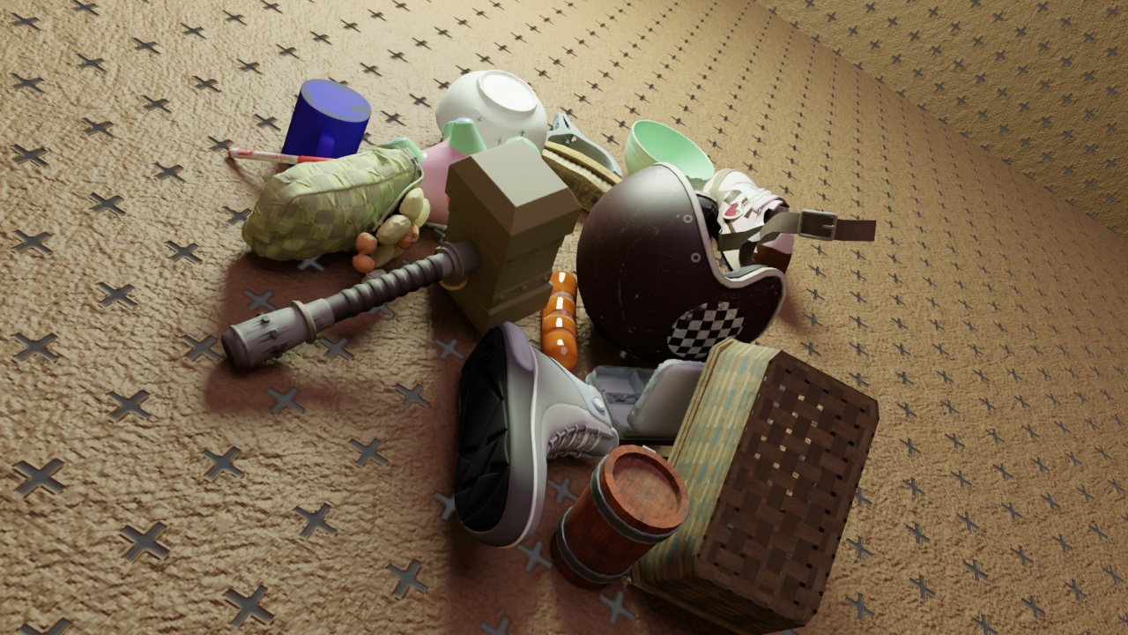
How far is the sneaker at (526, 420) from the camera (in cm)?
71.5
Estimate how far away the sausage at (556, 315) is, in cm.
89.8
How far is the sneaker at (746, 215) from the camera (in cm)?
128.5
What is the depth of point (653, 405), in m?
0.841
